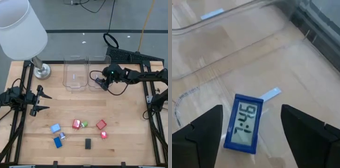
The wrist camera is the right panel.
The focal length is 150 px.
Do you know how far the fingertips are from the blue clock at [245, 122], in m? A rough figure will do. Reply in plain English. Measured at the fingertips, my distance to the blue clock at [245, 122] is 0.06 metres.
